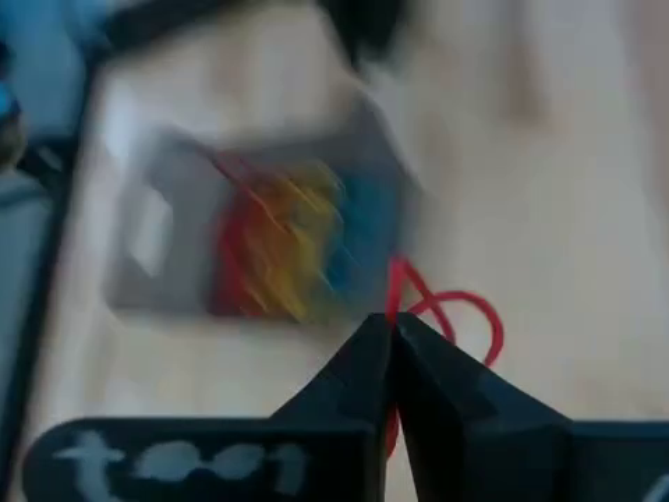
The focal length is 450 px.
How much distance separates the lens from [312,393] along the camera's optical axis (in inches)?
2.64

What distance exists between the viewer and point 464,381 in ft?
0.229

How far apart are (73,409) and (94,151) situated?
281 mm

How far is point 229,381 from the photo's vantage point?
0.341 m

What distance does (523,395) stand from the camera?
66mm

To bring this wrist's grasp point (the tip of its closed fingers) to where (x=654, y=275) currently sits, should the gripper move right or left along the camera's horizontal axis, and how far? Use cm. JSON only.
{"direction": "right", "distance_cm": 15.1}

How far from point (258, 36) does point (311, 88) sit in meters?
0.102

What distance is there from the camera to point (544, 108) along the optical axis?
27.9cm

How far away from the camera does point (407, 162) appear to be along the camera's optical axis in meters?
0.318

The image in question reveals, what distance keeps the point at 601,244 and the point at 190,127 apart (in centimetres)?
37.6

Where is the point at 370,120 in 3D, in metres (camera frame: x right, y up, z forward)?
(0.026, 0.095, 0.328)

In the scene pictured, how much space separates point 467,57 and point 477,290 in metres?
0.169

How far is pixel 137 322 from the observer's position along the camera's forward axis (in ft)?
1.343

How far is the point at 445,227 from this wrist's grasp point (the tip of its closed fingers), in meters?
0.193

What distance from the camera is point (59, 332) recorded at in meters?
0.461

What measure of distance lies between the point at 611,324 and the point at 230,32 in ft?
1.407

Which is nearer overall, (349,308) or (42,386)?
(349,308)

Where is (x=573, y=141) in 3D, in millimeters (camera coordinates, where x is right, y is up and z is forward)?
(144, 66, 265)

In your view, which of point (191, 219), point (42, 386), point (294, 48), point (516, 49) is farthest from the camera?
point (42, 386)

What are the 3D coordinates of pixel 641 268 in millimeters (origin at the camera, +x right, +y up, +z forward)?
(162, -9, 229)

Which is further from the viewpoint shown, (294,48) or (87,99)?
(87,99)

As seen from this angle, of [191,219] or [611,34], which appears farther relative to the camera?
[191,219]

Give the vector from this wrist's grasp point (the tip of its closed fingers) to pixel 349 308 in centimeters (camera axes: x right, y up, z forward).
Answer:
(-0.5, -1.8, 18.9)

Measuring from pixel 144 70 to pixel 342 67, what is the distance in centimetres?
27.2

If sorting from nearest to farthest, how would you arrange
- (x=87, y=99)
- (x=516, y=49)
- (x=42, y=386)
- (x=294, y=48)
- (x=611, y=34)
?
(x=611, y=34), (x=516, y=49), (x=294, y=48), (x=42, y=386), (x=87, y=99)

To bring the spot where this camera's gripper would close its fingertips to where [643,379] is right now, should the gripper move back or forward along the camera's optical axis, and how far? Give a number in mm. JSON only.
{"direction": "forward", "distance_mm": 107}

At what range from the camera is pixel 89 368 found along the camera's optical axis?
0.423m
